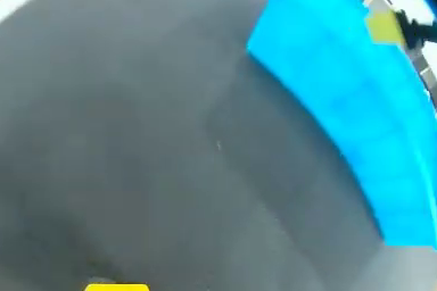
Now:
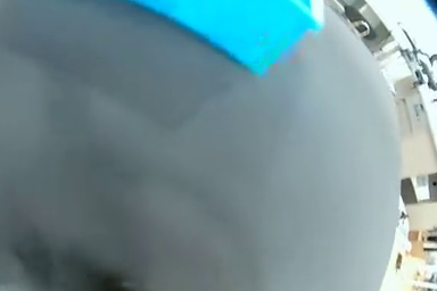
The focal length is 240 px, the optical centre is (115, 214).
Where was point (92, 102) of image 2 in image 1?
[307, 275]
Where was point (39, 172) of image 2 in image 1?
out of view
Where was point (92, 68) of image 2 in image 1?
[312, 238]
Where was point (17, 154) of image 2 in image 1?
out of view
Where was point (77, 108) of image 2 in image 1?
[298, 280]
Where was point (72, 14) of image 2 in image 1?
[300, 151]
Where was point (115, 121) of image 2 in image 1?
out of view
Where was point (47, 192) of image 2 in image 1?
out of view
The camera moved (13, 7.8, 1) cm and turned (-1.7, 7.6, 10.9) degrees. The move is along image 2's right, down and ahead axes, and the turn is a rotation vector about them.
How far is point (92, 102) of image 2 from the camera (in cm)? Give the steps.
Match in image 1: (307, 275)
Lens distortion: too large to triangulate
Estimated depth ≈ 12.6 cm
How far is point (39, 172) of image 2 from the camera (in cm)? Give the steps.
Match in image 1: out of view, so can't triangulate
Estimated depth ≈ 12.4 cm
